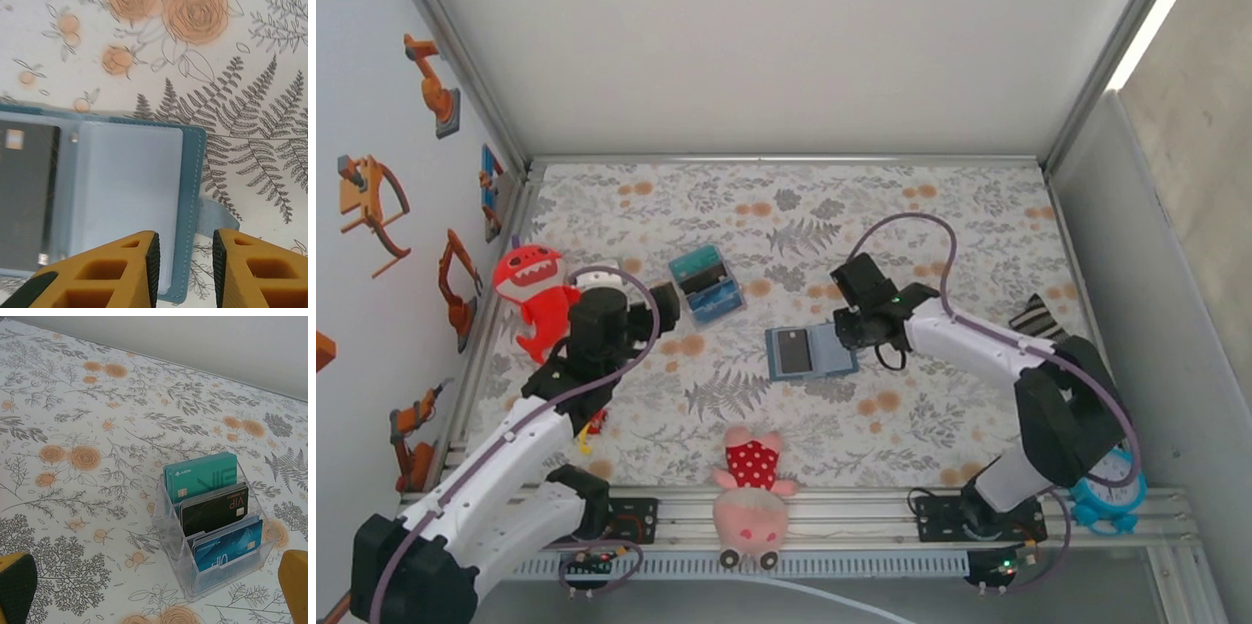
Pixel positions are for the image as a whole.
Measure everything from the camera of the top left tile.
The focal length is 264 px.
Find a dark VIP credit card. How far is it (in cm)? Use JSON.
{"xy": [11, 194], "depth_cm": 15.3}
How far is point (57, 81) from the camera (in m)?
0.163
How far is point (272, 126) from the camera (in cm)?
16.1
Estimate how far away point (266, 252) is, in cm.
7.2
